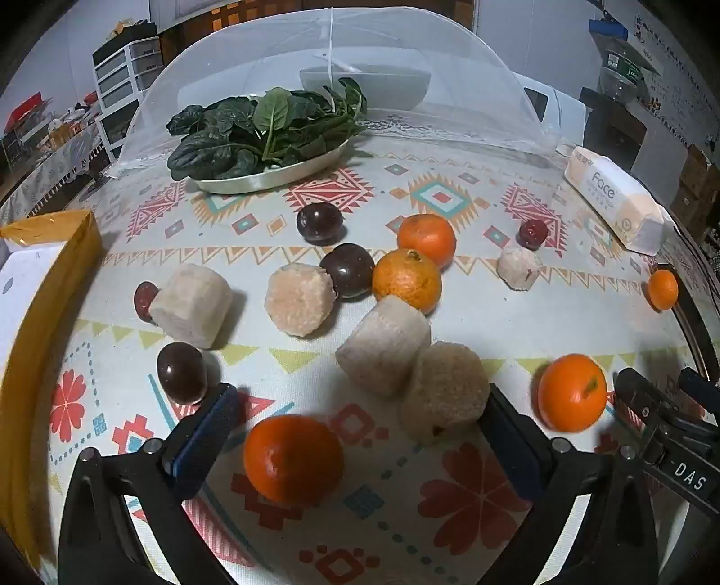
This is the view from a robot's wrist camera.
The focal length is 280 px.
[request] Can you tell how much farther the camera is from pixel column 259, row 285 than from pixel column 162, row 423?
A) 0.034 m
B) 0.049 m
[reply] B) 0.049 m
[request] Can you tell how much farther the camera is from the patterned tablecloth at column 316, row 374 than from the orange at column 293, row 456?
A) 0.045 m
B) 0.071 m
[reply] A) 0.045 m
[request] Can you tell how much farther the camera is from pixel column 210, row 170 than from pixel column 330, row 523?
A) 0.061 m
B) 0.177 m
C) 0.104 m
D) 0.302 m
[reply] C) 0.104 m
[request] What distance separates pixel column 191, row 368 from the camera?
A) 0.189 m
B) 0.099 m
[reply] B) 0.099 m
[request] Checking: how far is pixel column 403, row 289 from my camera right now?
A) 0.181 m
B) 0.113 m
C) 0.044 m
D) 0.071 m
[reply] B) 0.113 m
[request] If I'm looking through this camera, how far away is pixel column 490, row 386?
A) 0.046 m
B) 0.099 m
[reply] B) 0.099 m
[request] Say how far the patterned tablecloth at column 316, row 374 is from the orange at column 293, row 456.
A) 0.023 m
B) 0.209 m
C) 0.100 m
D) 0.048 m
[reply] D) 0.048 m
